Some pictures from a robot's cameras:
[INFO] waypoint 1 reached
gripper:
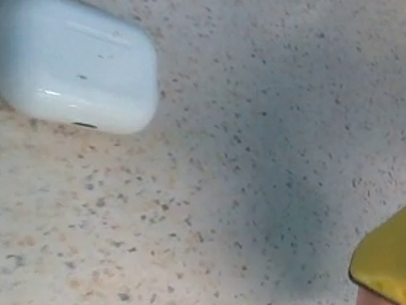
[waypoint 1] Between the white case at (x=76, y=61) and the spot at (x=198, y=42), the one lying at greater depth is the spot at (x=198, y=42).
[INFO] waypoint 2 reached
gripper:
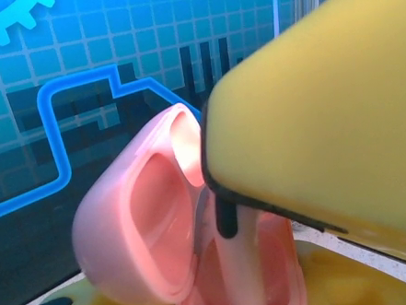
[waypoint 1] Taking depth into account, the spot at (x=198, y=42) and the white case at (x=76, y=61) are 8.8 cm apart.
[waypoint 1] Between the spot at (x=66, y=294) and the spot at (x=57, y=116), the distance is 5.9 cm.
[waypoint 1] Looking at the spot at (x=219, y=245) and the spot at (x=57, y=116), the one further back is the spot at (x=219, y=245).
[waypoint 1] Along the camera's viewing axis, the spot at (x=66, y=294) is 19.8 cm out.
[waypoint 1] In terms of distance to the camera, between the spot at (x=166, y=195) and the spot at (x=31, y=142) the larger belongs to the spot at (x=166, y=195).
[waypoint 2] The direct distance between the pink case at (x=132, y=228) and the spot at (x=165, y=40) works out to 55.9 cm.
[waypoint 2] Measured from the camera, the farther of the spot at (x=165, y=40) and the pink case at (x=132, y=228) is the spot at (x=165, y=40).
